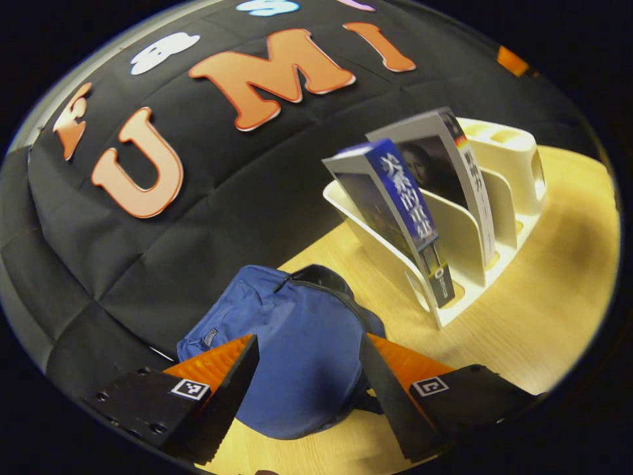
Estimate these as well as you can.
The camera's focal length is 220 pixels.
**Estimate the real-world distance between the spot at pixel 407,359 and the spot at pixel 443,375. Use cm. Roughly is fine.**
~3 centimeters

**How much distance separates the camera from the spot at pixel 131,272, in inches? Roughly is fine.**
~18 inches

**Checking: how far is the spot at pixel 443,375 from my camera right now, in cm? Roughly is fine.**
~7 centimeters

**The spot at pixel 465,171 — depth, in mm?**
~190 millimeters

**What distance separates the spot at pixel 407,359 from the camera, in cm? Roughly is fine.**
~9 centimeters

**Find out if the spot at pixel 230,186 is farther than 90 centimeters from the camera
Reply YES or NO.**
NO

